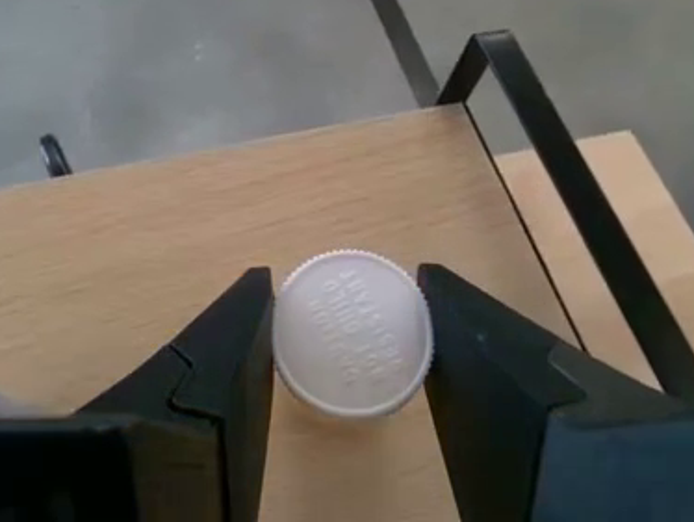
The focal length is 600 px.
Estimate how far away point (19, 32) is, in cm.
147.1
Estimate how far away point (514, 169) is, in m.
0.359
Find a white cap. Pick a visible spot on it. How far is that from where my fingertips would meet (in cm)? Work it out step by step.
Where the fingertips would meet: at (349, 291), depth ~ 10.9 cm
White cap: at (351, 327), depth ~ 9.4 cm
Ahead = object depth - fingertip depth = 9.4 - 10.9 = -1.5 cm
Right of the fingertips ~ -0.1 cm
Down from the fingertips ~ 0.3 cm
Straight-line distance = sqrt(ahead**2 + right**2 + down**2) = sqrt((-1.5)**2 + (-0.1)**2 + 0.3**2) = 1.5 cm
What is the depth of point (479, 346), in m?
0.075
